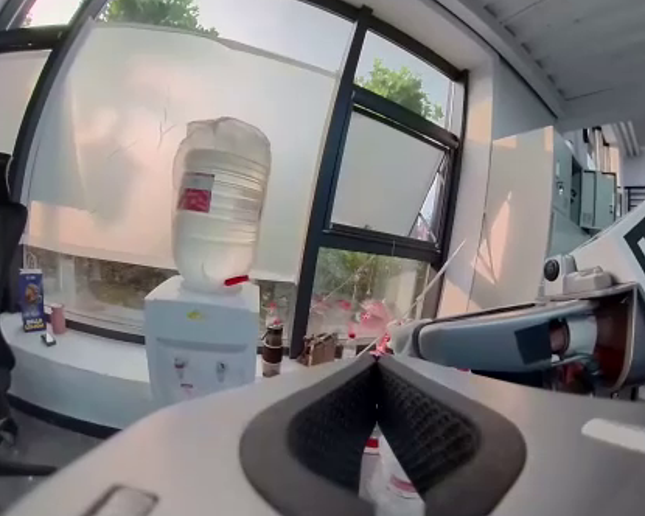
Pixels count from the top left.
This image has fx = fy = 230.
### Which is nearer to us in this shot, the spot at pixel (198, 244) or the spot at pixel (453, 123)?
spot at pixel (198, 244)

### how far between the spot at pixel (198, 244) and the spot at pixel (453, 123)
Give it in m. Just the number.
1.78

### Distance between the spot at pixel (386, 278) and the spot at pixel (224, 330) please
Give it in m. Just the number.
1.23

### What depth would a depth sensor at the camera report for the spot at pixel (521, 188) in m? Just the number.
0.92

